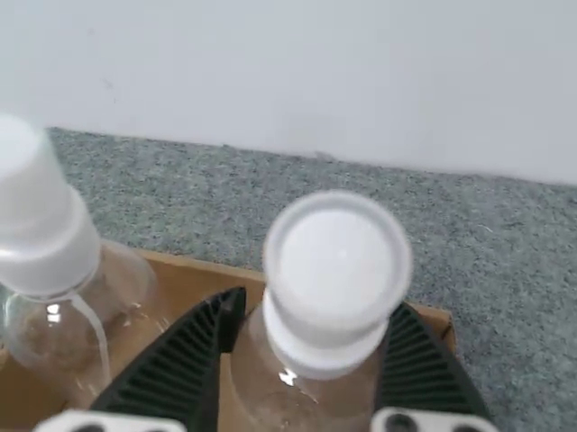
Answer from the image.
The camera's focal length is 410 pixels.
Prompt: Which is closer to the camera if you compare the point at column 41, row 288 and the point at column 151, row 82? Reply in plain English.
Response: The point at column 41, row 288 sits closer.

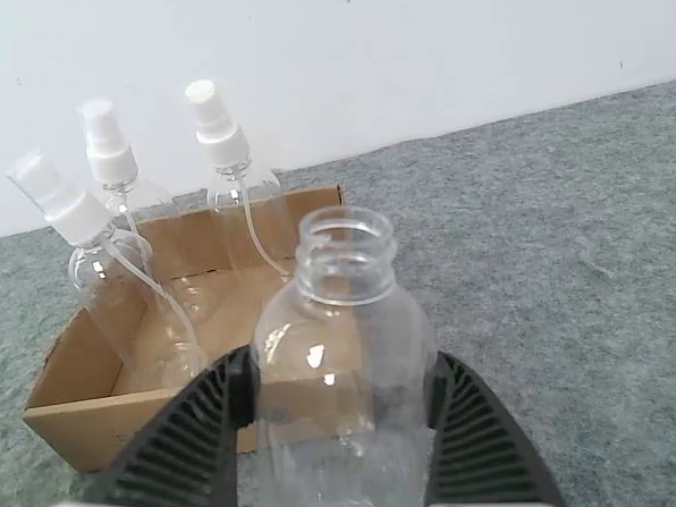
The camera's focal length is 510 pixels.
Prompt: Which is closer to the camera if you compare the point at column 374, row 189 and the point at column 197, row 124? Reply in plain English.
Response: The point at column 197, row 124 sits closer.

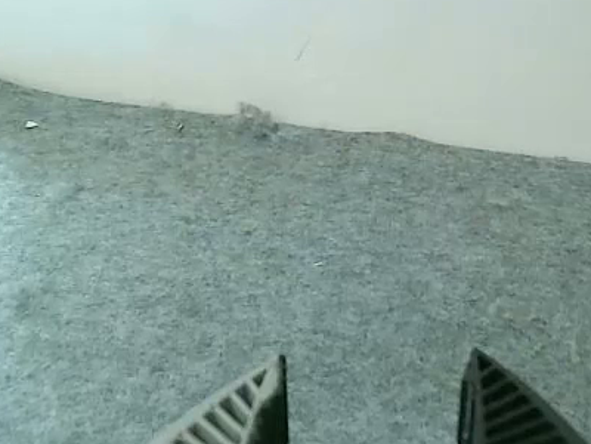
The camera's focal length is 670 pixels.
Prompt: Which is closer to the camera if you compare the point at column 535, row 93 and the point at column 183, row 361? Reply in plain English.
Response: The point at column 183, row 361 sits closer.

